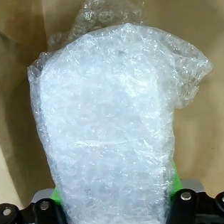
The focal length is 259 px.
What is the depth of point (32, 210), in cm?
10.0
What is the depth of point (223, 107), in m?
0.193
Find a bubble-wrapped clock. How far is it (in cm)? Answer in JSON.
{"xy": [107, 140], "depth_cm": 9.6}
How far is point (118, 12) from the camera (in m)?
0.145
